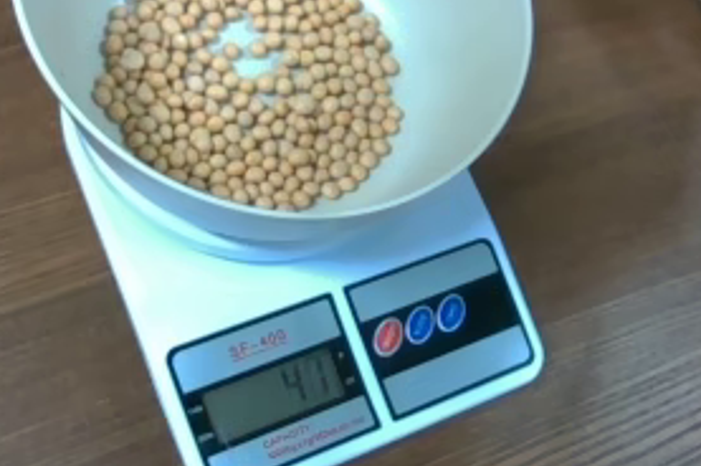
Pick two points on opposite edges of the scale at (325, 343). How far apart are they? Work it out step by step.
Actual size ~ 14.9 cm
Edges: (130, 315), (474, 186)
Apparent size = sqrt((474 - 130)**2 + (315 - 186)**2) = 367 px
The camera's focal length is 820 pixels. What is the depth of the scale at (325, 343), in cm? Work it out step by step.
Distance = focal length * actual size / apparent size = 820 * 14.9 / 367 = 33.3 cm
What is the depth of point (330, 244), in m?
0.31
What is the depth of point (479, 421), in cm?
34.1
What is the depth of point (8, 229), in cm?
32.0
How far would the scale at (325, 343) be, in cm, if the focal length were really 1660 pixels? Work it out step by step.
Distance = focal length * actual size / apparent size = 1660 * 14.9 / 367 = 67.4 cm
